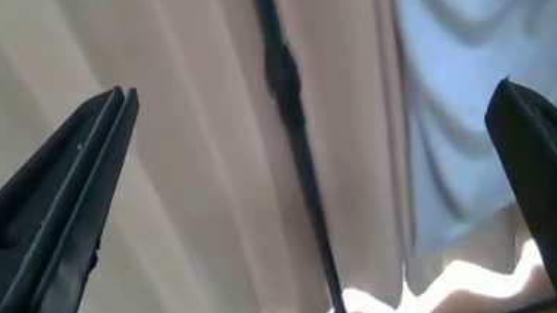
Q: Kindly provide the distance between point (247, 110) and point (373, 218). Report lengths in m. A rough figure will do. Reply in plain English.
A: From point (247, 110) to point (373, 218) it is 0.37 m.
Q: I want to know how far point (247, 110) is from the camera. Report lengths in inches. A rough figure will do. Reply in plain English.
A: The depth of point (247, 110) is 27 in.
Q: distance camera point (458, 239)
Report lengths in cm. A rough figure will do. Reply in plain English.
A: From the lens, point (458, 239) is about 104 cm away.
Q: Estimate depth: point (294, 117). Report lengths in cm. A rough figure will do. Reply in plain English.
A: In this image, the depth of point (294, 117) is roughly 50 cm.
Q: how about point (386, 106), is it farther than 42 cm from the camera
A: yep
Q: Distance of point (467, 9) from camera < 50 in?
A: yep
